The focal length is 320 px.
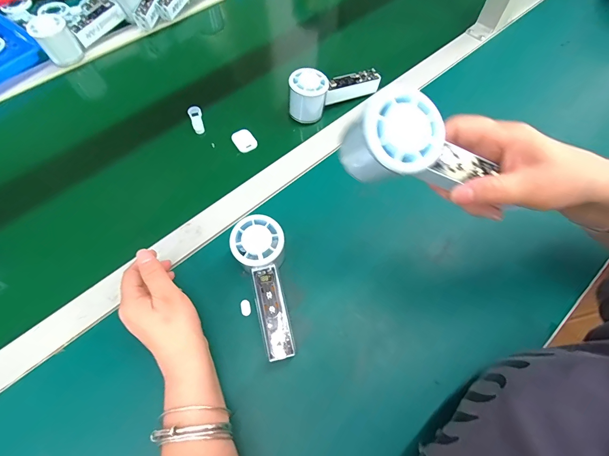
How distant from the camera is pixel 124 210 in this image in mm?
546

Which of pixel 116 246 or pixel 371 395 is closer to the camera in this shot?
pixel 371 395

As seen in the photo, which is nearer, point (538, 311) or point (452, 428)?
point (452, 428)

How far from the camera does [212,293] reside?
1.216ft

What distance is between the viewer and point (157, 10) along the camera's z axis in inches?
23.12

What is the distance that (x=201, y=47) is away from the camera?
675 millimetres

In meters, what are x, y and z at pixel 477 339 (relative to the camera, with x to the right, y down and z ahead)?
(0.201, 0.130, 0.366)

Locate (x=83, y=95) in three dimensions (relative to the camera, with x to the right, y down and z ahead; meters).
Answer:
(-0.425, -0.256, 0.608)

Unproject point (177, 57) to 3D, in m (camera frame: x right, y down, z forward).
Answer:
(-0.265, -0.356, 0.658)

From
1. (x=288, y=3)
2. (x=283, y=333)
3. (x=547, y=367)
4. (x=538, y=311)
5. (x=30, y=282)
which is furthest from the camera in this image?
(x=288, y=3)

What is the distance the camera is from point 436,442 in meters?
0.238

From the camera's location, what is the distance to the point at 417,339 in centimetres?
36.4

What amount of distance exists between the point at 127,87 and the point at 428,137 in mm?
661

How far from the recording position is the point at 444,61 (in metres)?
0.573

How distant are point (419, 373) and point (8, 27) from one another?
2.843ft

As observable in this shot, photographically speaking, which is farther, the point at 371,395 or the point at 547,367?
the point at 371,395

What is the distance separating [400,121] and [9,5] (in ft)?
2.773

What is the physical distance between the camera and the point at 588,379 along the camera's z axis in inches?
8.59

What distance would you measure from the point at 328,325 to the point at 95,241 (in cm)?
41.2

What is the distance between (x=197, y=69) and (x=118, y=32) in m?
0.155

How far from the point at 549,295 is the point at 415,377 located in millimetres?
189

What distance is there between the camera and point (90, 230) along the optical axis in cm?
51.7

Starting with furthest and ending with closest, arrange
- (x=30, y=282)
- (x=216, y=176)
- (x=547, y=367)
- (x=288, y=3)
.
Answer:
(x=288, y=3) → (x=216, y=176) → (x=30, y=282) → (x=547, y=367)
